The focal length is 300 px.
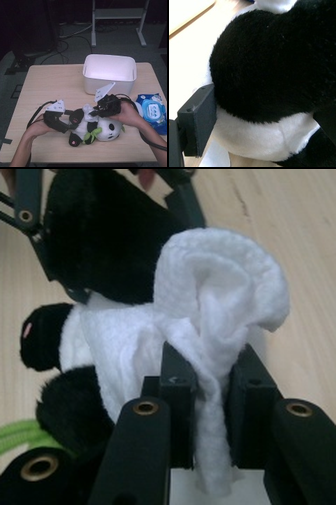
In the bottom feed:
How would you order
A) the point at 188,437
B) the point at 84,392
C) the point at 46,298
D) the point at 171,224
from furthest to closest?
1. the point at 46,298
2. the point at 171,224
3. the point at 84,392
4. the point at 188,437

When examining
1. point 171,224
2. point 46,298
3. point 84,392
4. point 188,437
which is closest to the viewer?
point 188,437

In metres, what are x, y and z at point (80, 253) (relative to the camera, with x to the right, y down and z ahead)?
(-0.039, -0.037, 0.137)

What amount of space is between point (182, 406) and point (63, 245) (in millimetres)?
100

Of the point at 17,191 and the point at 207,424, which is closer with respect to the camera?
the point at 207,424

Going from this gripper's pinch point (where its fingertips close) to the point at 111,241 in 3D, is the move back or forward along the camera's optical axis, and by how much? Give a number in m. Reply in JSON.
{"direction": "forward", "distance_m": 0.024}

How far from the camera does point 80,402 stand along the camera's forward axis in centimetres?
12.1

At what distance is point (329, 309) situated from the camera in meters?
0.27

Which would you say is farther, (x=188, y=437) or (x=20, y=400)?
(x=20, y=400)

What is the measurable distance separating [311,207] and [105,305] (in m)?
0.29

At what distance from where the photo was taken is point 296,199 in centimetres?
33.2

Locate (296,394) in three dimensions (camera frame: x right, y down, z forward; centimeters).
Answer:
(10.2, 4.6, 23.9)

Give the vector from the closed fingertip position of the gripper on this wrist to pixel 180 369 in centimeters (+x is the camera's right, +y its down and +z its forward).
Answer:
(-0.8, 0.0, -2.9)

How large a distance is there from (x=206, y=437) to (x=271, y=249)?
26.2 cm

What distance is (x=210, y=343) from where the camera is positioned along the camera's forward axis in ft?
0.28

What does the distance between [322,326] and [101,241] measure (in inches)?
8.35

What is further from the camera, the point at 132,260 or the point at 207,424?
the point at 132,260

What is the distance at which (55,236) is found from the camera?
0.455ft

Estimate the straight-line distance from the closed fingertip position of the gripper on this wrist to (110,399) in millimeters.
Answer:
35

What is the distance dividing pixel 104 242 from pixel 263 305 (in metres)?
0.08

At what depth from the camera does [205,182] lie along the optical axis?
343mm

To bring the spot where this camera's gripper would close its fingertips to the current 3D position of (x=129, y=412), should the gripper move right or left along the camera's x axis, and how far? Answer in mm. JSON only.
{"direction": "left", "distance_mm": 20}

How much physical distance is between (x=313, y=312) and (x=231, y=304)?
0.711 feet

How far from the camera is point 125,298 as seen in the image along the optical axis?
14.2 centimetres

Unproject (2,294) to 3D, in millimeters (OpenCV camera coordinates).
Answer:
(-152, -39, 280)

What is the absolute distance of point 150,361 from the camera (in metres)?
0.10

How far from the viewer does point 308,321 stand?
267 millimetres
